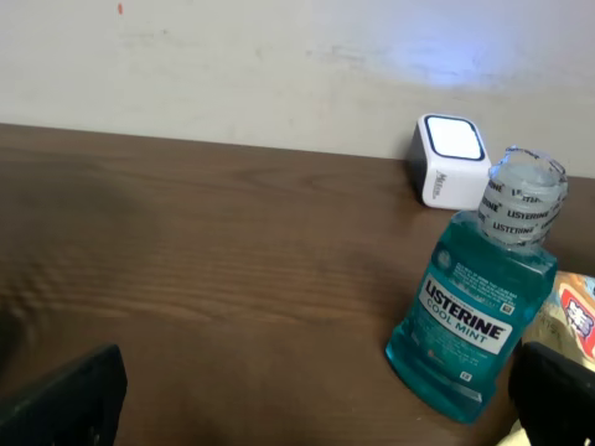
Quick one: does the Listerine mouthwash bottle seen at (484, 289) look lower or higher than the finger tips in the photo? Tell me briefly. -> In the photo, the Listerine mouthwash bottle seen at (484, 289) appears higher than the finger tips.
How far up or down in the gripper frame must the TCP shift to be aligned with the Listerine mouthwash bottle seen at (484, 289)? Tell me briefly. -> Shift 5.9 centimetres down.
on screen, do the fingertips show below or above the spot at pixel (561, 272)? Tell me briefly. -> The fingertips appear below the spot at pixel (561, 272) in the photo.
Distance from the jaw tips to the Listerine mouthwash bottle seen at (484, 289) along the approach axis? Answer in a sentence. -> To be level with the Listerine mouthwash bottle seen at (484, 289), the gripper must still advance 11.5 centimetres.
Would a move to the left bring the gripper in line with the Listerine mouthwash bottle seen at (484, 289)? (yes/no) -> no
